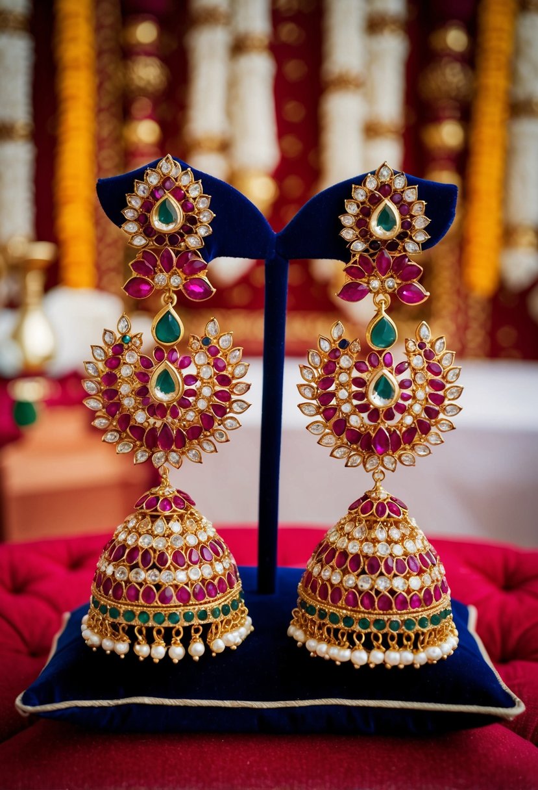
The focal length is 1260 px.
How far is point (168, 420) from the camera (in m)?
0.287
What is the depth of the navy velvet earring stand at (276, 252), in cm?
29.4
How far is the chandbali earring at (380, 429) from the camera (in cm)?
28.6
